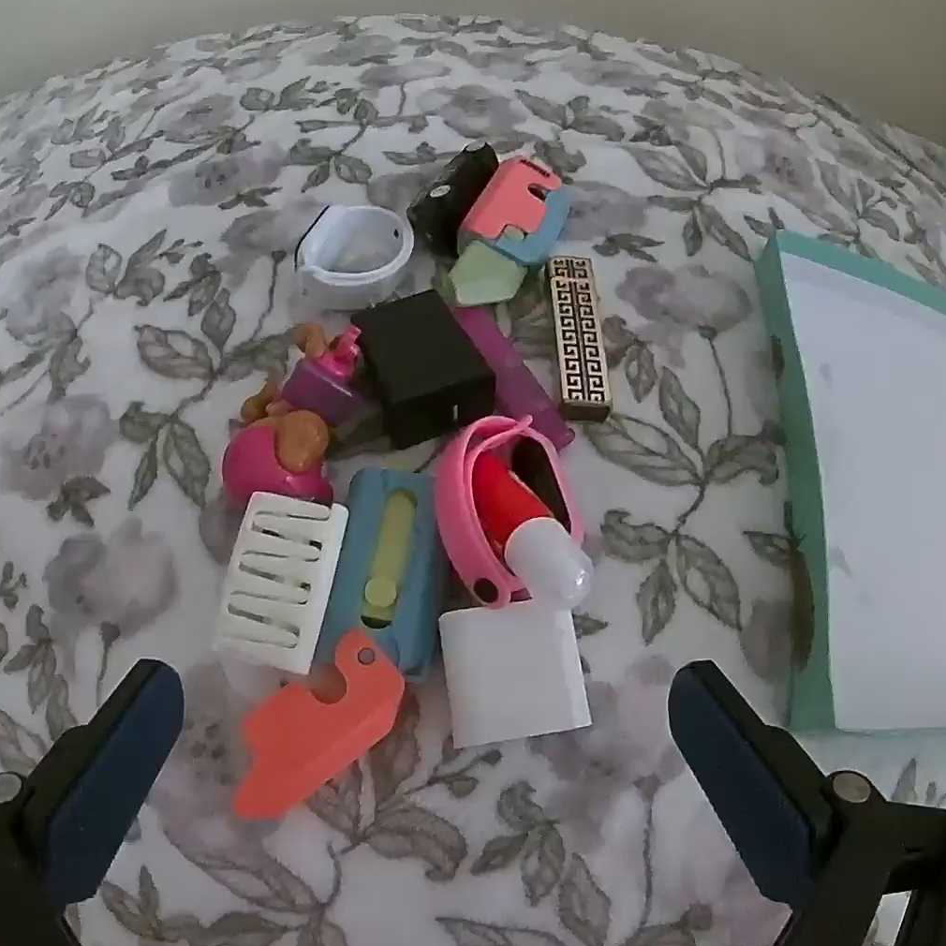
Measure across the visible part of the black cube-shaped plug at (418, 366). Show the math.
Real size: about 4.0 cm
Edge pixels: (371, 383), (475, 348)
Size in the image = sqrt((475 - 371)^2 + (383 - 348)^2) = 110 px
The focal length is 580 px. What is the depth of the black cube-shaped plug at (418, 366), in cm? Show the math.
Distance from the camera = focal length * real size / size in the image = 580 * 4.0 / 110 = 21.1 cm
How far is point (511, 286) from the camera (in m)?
0.24
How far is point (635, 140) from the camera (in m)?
0.30
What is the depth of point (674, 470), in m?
0.21
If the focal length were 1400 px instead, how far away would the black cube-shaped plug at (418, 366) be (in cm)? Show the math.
Distance from the camera = focal length * real size / size in the image = 1400 * 4.0 / 110 = 50.9 cm
